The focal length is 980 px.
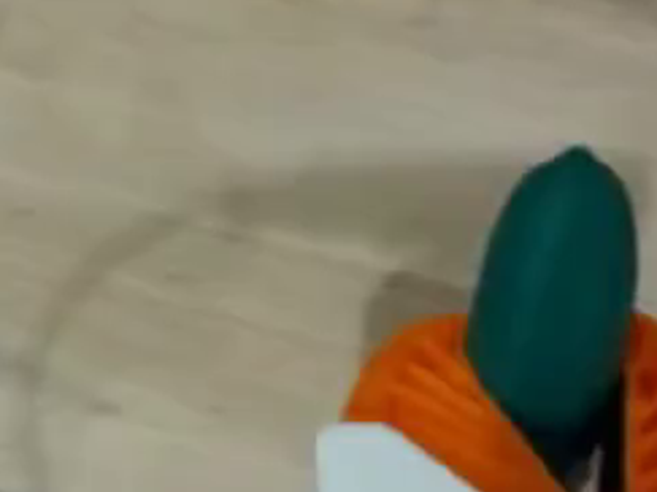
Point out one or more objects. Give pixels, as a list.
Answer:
- vegetable (552, 290)

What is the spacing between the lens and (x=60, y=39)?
47.5cm

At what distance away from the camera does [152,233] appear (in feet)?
1.496

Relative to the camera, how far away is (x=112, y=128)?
0.467 meters

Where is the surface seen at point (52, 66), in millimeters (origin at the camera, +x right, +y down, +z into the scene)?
(-132, -85, 474)

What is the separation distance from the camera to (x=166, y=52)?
46.8 centimetres

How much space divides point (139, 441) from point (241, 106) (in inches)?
6.34

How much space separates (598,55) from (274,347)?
0.621 feet

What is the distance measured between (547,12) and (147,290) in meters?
0.216

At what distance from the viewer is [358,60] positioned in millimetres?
457

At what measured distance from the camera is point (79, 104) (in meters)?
0.470

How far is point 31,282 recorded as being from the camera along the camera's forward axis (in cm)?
46.0

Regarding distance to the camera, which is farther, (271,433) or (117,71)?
(117,71)

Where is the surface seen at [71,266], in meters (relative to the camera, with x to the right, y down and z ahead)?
(-0.121, 0.010, 0.459)

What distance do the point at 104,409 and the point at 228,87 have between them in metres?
0.159

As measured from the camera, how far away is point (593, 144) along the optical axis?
0.435 m
